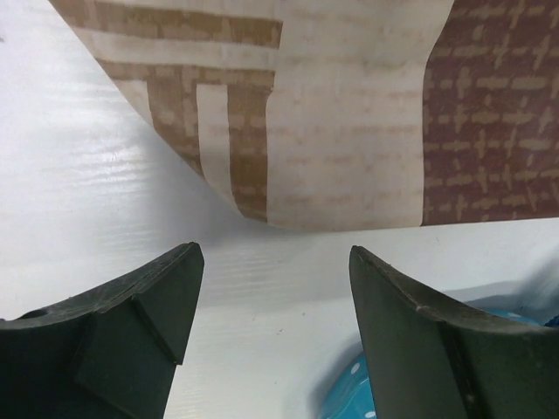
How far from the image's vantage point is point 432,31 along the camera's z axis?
0.123 metres

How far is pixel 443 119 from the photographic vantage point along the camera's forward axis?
14.0cm

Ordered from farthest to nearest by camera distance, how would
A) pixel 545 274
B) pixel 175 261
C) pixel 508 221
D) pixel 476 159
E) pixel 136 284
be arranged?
pixel 545 274 → pixel 508 221 → pixel 476 159 → pixel 175 261 → pixel 136 284

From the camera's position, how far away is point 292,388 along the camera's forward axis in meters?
0.216

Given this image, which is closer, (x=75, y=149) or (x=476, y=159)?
(x=75, y=149)

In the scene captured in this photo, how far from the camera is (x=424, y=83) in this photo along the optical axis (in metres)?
0.133

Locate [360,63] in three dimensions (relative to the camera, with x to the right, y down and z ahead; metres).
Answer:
(0.030, -0.055, 0.127)

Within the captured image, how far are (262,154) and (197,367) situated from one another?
0.131m

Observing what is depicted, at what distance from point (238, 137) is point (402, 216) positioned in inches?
3.39

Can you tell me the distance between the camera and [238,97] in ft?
0.418

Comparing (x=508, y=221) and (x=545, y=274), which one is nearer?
(x=508, y=221)

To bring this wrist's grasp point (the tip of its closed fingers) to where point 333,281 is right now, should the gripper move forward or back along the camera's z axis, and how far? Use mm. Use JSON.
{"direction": "forward", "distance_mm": 27}

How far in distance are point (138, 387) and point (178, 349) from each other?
3.3cm

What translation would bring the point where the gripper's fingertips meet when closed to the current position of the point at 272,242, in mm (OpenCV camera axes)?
(2, -1, 10)

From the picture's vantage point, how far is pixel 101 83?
0.119 meters

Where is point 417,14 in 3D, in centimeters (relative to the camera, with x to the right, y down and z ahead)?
(4.8, -6.8, 11.8)

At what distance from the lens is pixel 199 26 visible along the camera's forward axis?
0.374ft

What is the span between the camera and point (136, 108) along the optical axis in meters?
0.124

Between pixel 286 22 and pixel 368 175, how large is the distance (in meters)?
0.069

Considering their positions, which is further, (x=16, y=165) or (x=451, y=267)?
(x=451, y=267)

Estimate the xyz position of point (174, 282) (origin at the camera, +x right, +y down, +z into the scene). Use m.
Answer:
(-0.036, 0.025, 0.120)

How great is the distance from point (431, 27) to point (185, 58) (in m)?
0.087

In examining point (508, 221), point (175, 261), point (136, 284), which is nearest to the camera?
point (136, 284)

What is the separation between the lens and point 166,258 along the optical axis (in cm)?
12.3

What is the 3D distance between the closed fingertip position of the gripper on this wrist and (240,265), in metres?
0.022

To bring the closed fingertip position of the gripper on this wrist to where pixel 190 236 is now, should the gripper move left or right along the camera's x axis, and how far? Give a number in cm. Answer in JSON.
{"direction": "left", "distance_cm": 3.4}

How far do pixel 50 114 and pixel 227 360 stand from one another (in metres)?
0.149
